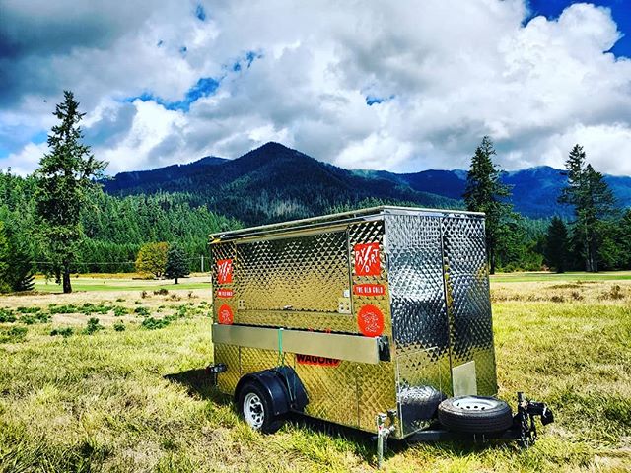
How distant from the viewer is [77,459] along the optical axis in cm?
499

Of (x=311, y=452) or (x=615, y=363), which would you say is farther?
(x=615, y=363)

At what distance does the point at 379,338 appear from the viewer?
198 inches

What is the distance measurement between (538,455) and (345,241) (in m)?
3.04

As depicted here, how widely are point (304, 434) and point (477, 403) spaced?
2.12 metres

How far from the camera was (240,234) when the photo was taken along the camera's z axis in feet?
23.3

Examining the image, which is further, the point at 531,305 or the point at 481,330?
the point at 531,305

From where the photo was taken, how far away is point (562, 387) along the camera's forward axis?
7004 millimetres

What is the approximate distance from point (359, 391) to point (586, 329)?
928 centimetres

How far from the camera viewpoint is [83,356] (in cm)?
1080

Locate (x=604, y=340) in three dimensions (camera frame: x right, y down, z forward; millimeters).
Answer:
(6471, 2326, 10281)

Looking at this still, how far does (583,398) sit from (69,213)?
41.1m

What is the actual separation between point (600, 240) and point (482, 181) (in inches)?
902

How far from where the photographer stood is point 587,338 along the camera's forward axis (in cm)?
1070

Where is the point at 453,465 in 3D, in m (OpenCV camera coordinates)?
(1.38, 2.30, 4.61)

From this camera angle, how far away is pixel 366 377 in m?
5.17

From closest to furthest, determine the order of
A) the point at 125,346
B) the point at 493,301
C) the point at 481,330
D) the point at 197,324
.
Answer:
1. the point at 481,330
2. the point at 125,346
3. the point at 197,324
4. the point at 493,301

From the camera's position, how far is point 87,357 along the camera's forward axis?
10.8 meters

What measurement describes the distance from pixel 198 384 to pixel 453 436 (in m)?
4.95

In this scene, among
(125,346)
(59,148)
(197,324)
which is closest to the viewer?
(125,346)

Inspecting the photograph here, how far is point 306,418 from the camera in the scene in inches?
253

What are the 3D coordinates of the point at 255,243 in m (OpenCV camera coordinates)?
(-0.90, 0.11, 6.93)

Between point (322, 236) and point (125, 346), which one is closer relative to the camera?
point (322, 236)
